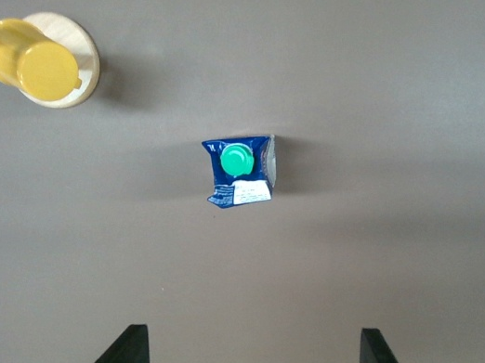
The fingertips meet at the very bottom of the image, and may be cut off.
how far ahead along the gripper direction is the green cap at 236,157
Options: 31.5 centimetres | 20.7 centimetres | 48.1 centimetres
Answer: 20.7 centimetres
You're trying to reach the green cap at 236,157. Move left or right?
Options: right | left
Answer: left
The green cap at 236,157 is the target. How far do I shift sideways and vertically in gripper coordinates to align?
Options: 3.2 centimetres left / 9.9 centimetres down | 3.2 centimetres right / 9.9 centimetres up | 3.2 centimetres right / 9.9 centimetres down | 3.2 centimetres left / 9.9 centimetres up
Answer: 3.2 centimetres left / 9.9 centimetres up
